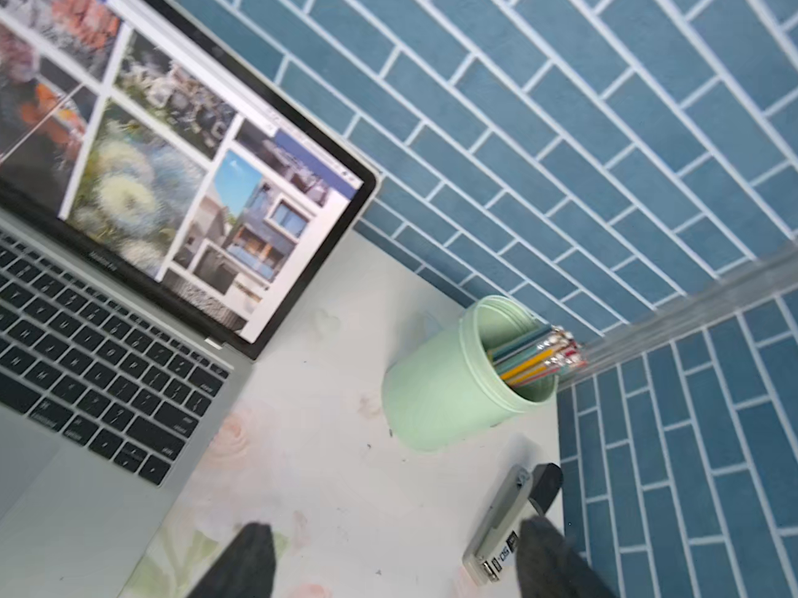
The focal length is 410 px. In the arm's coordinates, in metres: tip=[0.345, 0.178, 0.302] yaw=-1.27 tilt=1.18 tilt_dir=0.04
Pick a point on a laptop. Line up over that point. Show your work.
Laptop: pixel (49, 277)
Going straight down, the gripper lands at: (171, 596)
Error right in the picture: about -0.154 m
Error up in the picture: about 0.195 m
Picture right, in the arm's axes = (cos(yaw), sin(yaw)) = (cos(-1.27), sin(-1.27)) = (0.296, -0.955)
Picture up, in the arm's axes = (-sin(yaw), cos(yaw)) = (0.955, 0.296)
Move = error right * picture right + error up * picture up = -0.154 * (0.296, -0.955) + 0.195 * (0.955, 0.296) = (0.141, 0.205) m
Target = tip + move = (0.345, 0.178) + (0.141, 0.205) = (0.486, 0.383) m
Length of the move = sqrt(0.141^2 + 0.205^2) = 0.249 m
Lined up to begin with (within 0.02 m)? 0.249 >= 0.02, so no
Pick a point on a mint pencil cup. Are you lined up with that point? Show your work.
Mint pencil cup: pixel (446, 395)
Going straight down, the gripper lands at: (171, 596)
Error right in the picture: about 0.187 m
Error up in the picture: about 0.154 m
Picture right, in the arm's axes = (cos(yaw), sin(yaw)) = (cos(-1.27), sin(-1.27)) = (0.296, -0.955)
Picture up, in the arm's axes = (-sin(yaw), cos(yaw)) = (0.955, 0.296)
Move = error right * picture right + error up * picture up = 0.187 * (0.296, -0.955) + 0.154 * (0.955, 0.296) = (0.202, -0.133) m
Target = tip + move = (0.345, 0.178) + (0.202, -0.133) = (0.547, 0.045) m
Length of the move = sqrt(0.202^2 + (-0.133)^2) = 0.242 m
Lined up (within 0.02 m)? 0.242 >= 0.02, so no
